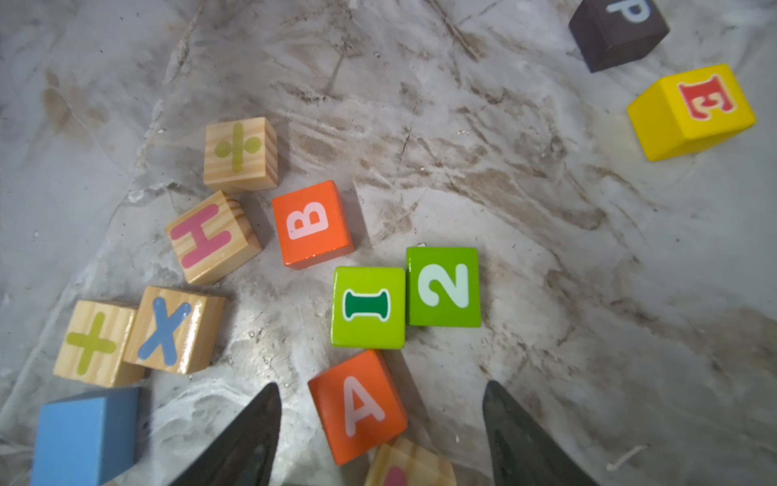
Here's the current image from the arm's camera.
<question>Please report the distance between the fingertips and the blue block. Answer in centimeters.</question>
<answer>about 12.0 cm</answer>
